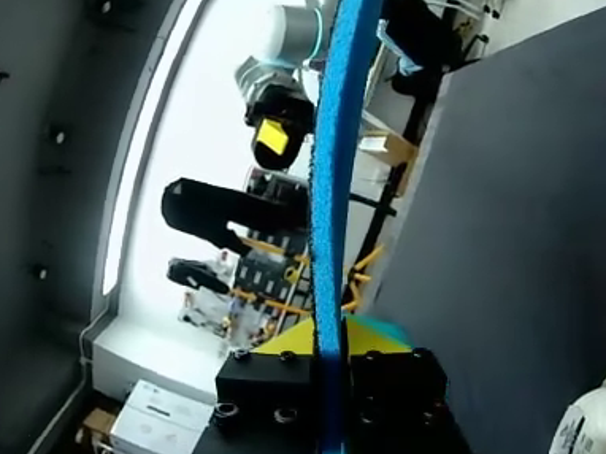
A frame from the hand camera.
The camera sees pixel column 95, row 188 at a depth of 285 cm.
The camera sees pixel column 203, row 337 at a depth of 361 cm.
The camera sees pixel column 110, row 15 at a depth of 240 cm.
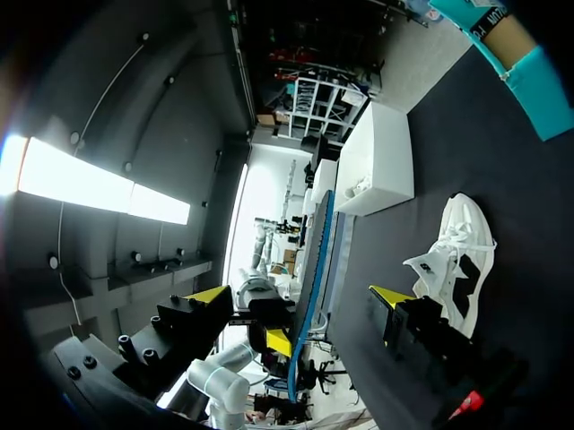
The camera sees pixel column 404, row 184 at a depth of 45 cm.
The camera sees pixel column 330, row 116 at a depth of 396 cm.
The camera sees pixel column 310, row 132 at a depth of 484 cm.
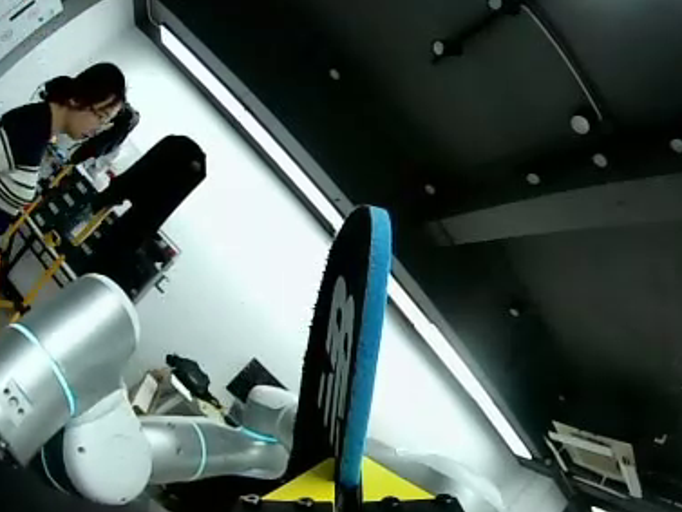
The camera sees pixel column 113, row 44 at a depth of 289 cm.
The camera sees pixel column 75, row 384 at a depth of 24 cm.
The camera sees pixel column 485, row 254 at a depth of 340 cm.
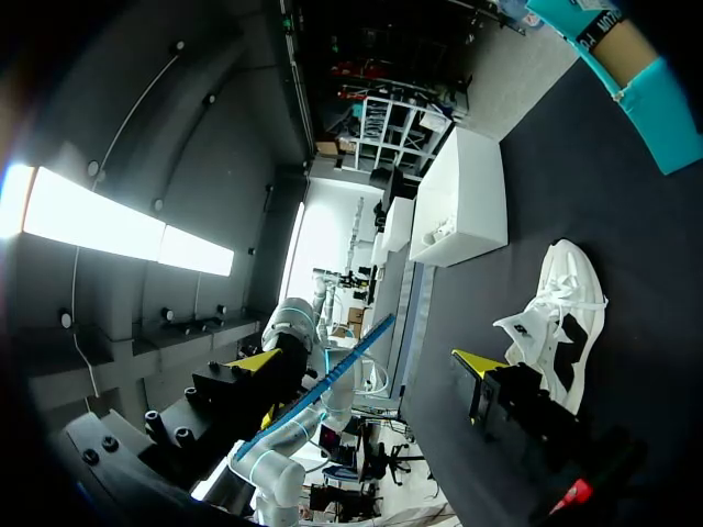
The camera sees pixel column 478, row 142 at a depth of 48 cm.
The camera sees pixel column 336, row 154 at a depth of 462 cm.
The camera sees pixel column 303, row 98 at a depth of 316 cm.
